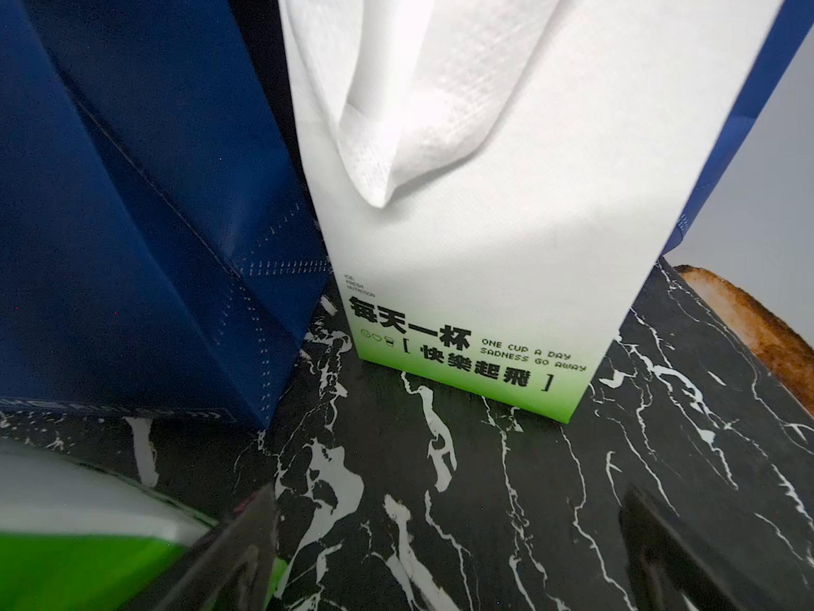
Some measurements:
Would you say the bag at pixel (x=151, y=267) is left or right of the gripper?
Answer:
I'm going with left.
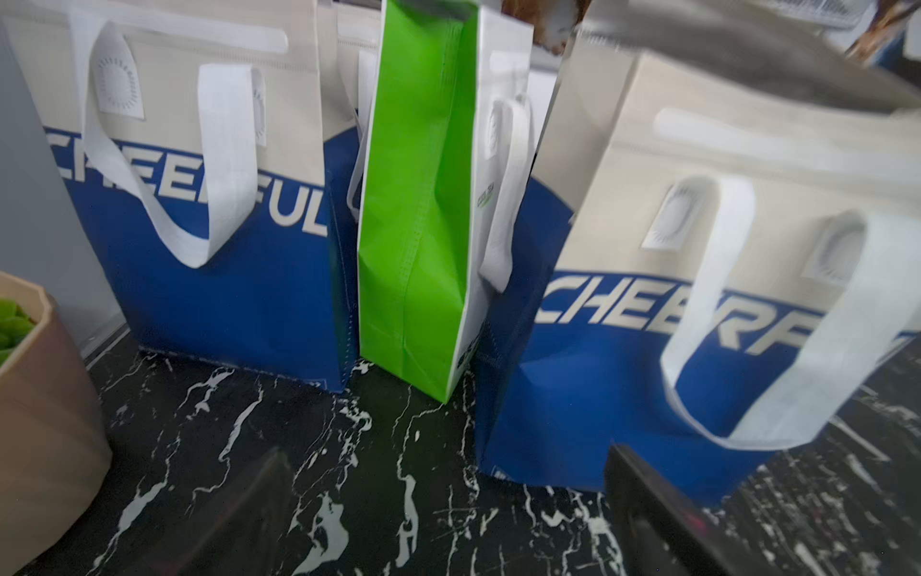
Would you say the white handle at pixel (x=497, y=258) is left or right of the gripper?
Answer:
I'm going with right.
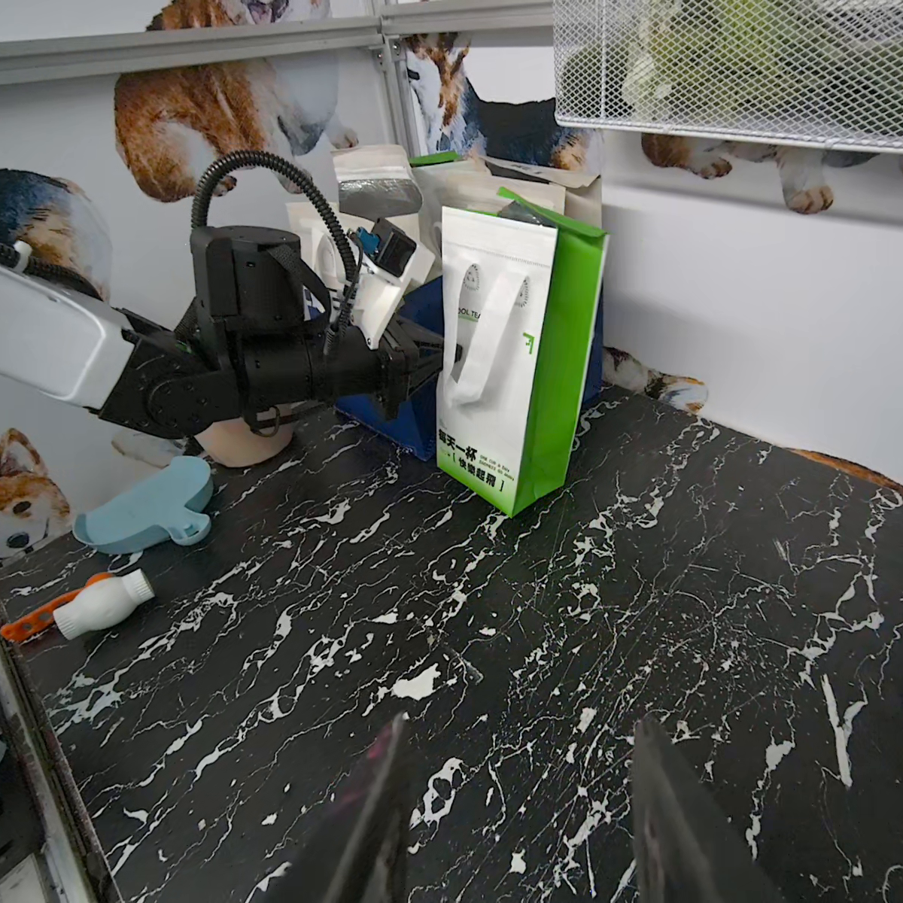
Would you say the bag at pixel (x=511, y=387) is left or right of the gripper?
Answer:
I'm going with left.
